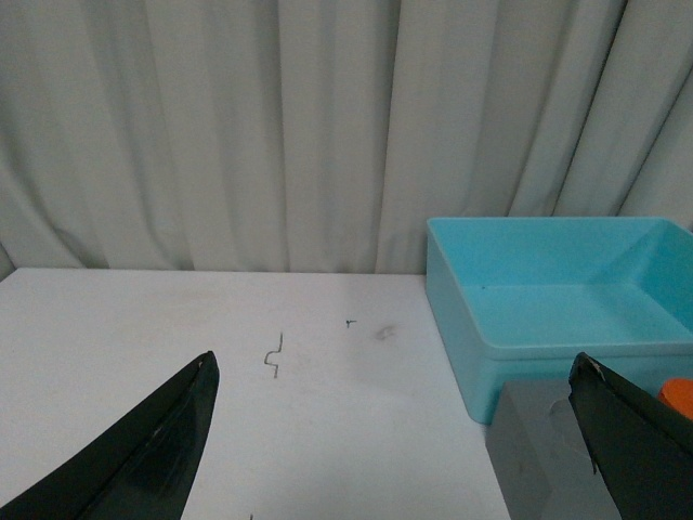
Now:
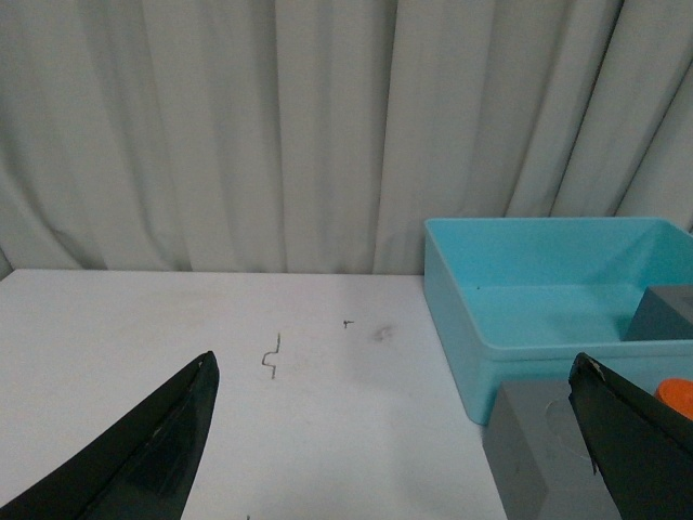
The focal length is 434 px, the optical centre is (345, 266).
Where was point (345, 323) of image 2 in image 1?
[348, 322]
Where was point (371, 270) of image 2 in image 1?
[374, 269]
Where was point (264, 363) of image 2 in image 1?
[267, 362]
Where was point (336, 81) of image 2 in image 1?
[338, 80]
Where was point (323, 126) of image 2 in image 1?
[325, 125]
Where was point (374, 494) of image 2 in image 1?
[376, 493]
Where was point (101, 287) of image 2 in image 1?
[103, 286]
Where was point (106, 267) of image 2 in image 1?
[108, 266]
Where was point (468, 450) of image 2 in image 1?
[470, 449]
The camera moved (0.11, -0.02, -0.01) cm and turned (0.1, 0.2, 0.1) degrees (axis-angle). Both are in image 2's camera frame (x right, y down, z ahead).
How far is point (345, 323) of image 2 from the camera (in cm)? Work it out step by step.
Match in image 1: (348, 322)
Lens distortion: small
Corrected for the turn = (348, 322) rotated by (-0.1, -0.2, -0.1) degrees = (347, 323)
Parallax in x = 347 − 345 = 2 px, too small to triangulate
Estimated depth ≈ 52.6 cm
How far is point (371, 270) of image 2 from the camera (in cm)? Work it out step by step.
Match in image 1: (374, 269)
Lens distortion: small
Corrected for the turn = (374, 269) rotated by (-0.1, -0.2, -0.1) degrees = (372, 270)
Parallax in x = 372 − 371 = 1 px, too small to triangulate
Estimated depth ≈ 61.7 cm
